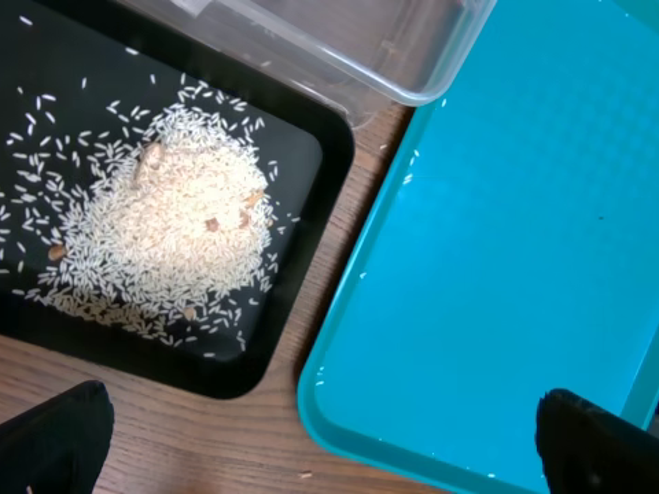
<question>Tell me how far into the scene pixel [228, 19] sits, measured from the camera.</question>
<answer>Roughly 220 millimeters.</answer>
<question>Judge whether pixel [522, 367] lies more than 690 millimeters away from the camera. Yes or no?</question>
<answer>No.</answer>
<question>Could you estimate how much farther pixel [254, 453] is from the camera than pixel [35, 332]?</question>
<answer>Pixel [254, 453] is farther by 51 millimeters.</answer>
